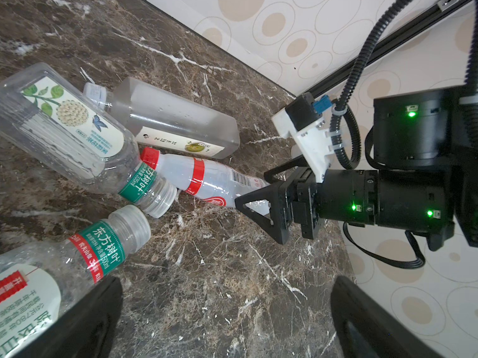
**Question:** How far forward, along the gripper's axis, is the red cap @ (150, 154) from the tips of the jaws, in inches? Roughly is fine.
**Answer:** 7 inches

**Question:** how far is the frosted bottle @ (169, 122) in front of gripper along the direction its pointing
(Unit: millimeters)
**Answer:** 187 millimeters

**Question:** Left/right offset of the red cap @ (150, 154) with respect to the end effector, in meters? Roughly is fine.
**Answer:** Left by 0.08 meters

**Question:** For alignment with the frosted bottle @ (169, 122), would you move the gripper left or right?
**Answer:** Left

